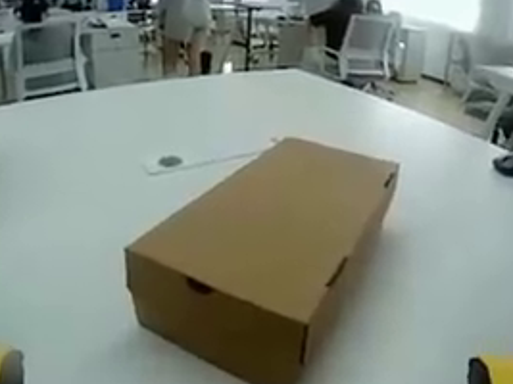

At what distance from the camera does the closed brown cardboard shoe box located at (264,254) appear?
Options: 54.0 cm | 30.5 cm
30.5 cm
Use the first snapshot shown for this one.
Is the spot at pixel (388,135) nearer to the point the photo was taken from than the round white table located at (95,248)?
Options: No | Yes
No
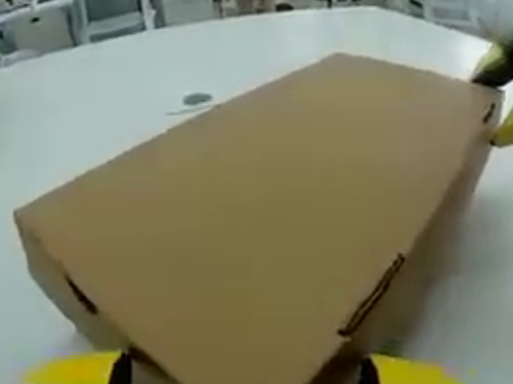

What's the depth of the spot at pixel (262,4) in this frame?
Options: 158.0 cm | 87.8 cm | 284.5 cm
284.5 cm
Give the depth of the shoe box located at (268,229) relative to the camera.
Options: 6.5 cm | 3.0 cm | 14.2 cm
14.2 cm
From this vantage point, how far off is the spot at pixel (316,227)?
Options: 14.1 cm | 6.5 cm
14.1 cm
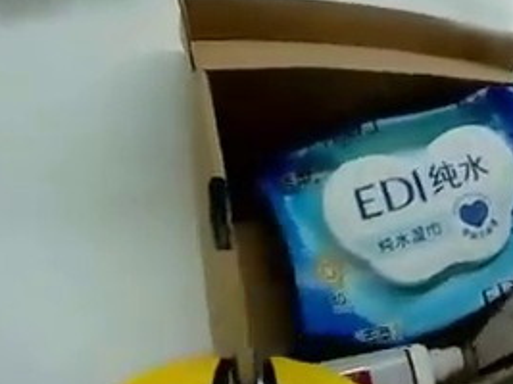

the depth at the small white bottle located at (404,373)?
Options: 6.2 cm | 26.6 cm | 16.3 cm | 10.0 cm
16.3 cm
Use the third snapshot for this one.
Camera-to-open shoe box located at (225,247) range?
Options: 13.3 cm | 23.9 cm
13.3 cm
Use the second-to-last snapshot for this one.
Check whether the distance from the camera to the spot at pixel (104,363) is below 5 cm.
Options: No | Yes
No
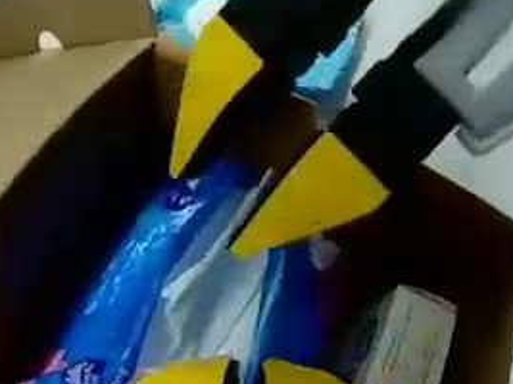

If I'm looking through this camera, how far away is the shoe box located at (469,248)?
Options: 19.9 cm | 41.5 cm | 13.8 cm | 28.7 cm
13.8 cm
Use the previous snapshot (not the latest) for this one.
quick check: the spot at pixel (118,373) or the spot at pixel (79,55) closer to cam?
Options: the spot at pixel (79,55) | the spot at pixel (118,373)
the spot at pixel (118,373)
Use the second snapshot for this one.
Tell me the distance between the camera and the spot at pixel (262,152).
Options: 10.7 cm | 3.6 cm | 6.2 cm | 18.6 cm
18.6 cm
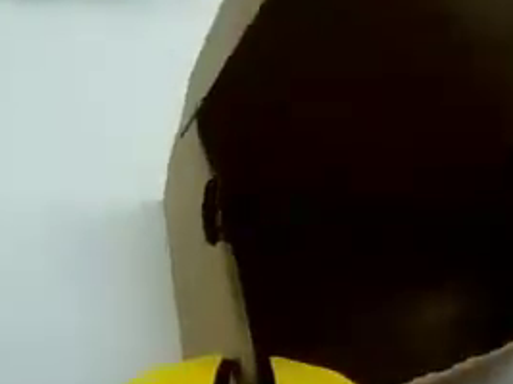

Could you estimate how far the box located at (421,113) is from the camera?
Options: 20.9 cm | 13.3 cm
20.9 cm
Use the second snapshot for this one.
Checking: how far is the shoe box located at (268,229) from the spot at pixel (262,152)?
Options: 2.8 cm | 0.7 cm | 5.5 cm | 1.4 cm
5.5 cm
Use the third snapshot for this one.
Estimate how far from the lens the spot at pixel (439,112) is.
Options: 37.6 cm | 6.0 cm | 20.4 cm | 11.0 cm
20.4 cm
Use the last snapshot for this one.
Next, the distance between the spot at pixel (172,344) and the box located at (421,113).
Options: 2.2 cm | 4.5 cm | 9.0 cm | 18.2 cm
18.2 cm
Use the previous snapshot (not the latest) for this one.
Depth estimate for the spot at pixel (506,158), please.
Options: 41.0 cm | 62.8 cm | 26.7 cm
26.7 cm
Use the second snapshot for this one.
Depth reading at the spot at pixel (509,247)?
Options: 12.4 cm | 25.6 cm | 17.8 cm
25.6 cm
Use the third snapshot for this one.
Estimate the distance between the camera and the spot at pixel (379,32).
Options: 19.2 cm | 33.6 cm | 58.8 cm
33.6 cm
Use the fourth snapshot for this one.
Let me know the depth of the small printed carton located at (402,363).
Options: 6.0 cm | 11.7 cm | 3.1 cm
11.7 cm
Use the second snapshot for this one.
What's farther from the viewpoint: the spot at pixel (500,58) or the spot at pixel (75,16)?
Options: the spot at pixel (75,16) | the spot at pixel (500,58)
the spot at pixel (75,16)
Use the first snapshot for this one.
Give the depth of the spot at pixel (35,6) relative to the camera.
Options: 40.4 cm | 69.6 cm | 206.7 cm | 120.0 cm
206.7 cm
